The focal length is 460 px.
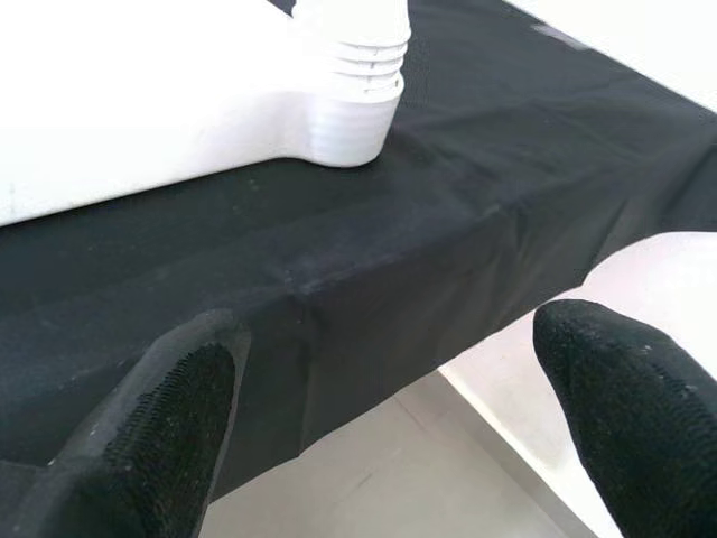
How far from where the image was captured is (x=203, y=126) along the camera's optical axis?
0.179 m

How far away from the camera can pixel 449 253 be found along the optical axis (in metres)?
0.223

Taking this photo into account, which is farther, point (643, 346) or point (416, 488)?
point (416, 488)

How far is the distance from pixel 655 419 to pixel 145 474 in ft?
0.237

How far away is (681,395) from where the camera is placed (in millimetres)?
63

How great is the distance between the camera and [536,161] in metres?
0.288

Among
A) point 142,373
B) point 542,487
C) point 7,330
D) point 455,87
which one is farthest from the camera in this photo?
point 542,487

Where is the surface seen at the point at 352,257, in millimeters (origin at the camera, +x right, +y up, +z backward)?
(-4, 5, -192)

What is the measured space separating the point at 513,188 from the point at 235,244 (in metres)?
0.162

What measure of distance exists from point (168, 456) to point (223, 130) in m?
0.151

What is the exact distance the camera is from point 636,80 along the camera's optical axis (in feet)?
1.491

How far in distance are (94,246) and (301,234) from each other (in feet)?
0.260

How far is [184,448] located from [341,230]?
0.464 ft

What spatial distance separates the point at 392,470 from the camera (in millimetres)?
874

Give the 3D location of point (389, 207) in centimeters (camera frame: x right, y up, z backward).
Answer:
(1.4, 3.0, -22.1)

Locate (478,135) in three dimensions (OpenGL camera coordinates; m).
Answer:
(0.078, 0.089, -0.297)

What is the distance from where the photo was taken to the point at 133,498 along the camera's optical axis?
0.058m

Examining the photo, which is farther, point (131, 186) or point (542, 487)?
point (542, 487)

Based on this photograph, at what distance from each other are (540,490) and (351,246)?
2.635ft

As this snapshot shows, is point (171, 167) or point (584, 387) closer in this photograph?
point (584, 387)

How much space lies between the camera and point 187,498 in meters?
0.071

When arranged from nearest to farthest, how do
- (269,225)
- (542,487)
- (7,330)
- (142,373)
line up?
(142,373) < (7,330) < (269,225) < (542,487)

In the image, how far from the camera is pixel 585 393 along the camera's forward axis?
8.2cm
